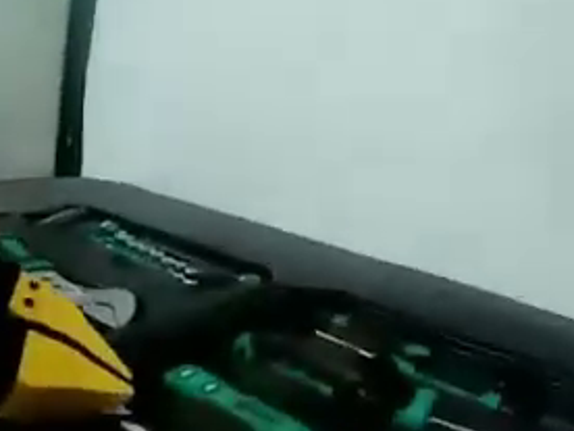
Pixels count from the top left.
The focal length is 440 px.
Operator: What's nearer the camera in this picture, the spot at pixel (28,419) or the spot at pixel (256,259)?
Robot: the spot at pixel (28,419)
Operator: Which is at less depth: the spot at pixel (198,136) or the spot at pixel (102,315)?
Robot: the spot at pixel (102,315)
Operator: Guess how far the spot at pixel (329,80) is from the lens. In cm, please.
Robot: 57.1 cm
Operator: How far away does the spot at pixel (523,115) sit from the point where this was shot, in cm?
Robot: 43.2 cm
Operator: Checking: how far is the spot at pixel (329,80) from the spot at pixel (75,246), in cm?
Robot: 39.4 cm
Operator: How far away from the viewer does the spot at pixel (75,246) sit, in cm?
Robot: 32.1 cm
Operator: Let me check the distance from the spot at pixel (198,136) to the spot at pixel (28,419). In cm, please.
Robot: 64.0 cm
